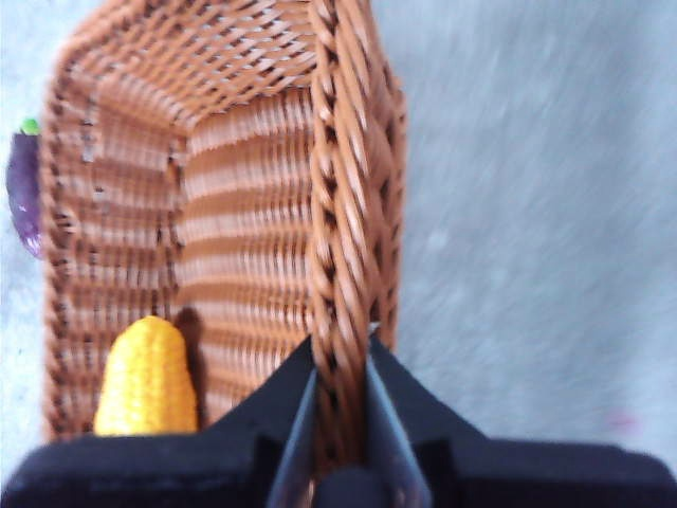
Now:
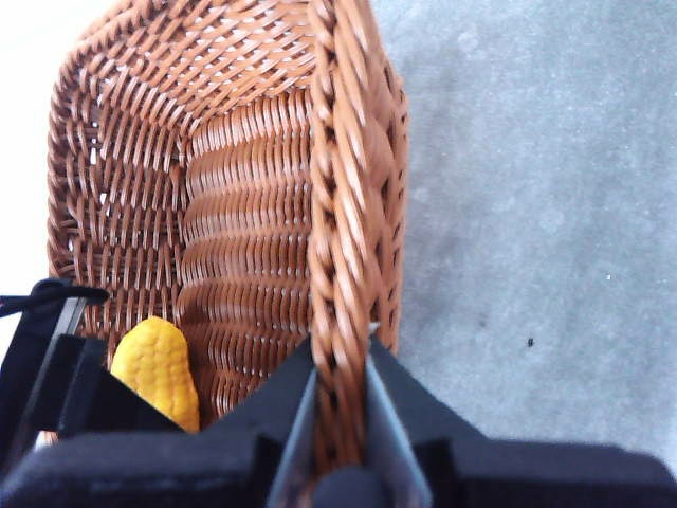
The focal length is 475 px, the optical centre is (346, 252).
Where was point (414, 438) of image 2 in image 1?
on the gripper
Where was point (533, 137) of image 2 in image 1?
hidden
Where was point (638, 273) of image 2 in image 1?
hidden
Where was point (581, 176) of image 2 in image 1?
hidden
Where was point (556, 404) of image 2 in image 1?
hidden
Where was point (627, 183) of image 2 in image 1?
hidden
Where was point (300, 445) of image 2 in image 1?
on the gripper
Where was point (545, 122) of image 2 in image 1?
hidden
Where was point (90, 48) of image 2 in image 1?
moved
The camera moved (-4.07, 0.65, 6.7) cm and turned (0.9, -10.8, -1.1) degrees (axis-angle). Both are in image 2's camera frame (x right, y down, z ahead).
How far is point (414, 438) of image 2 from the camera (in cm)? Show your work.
Match in image 1: it moves with the camera, so can't triangulate
Depth ~ 7.9 cm
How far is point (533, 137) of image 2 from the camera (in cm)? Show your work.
Match in image 1: hidden, so can't triangulate
Depth ~ 23.9 cm
